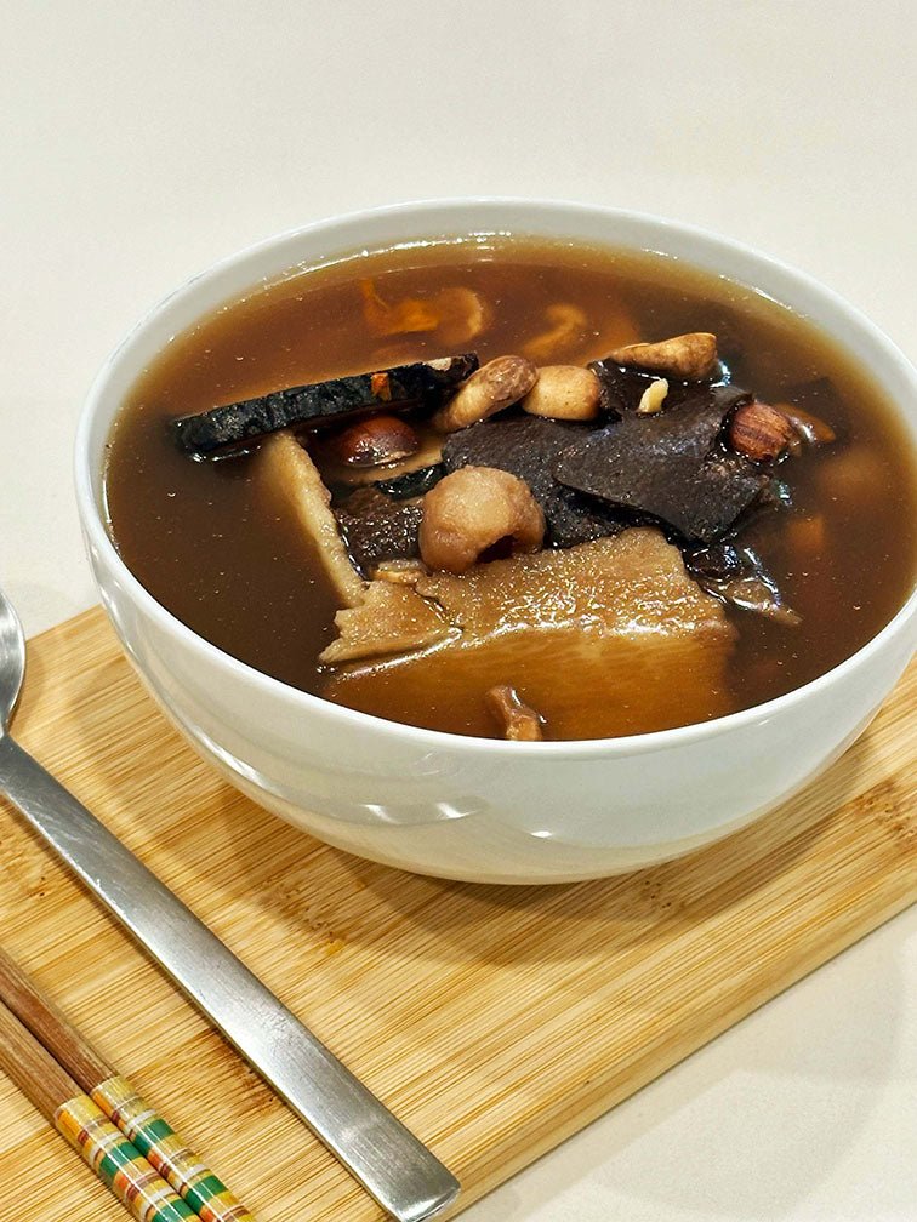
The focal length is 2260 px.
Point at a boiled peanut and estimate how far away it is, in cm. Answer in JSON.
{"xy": [487, 393], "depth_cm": 40.1}
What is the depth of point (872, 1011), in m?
0.410
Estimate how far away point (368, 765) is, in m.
0.348
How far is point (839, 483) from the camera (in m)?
0.396
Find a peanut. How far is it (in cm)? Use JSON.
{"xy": [672, 355], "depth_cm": 41.1}
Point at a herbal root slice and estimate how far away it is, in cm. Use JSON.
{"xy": [308, 509], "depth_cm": 38.7}
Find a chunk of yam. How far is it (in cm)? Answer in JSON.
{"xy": [560, 644], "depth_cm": 37.3}
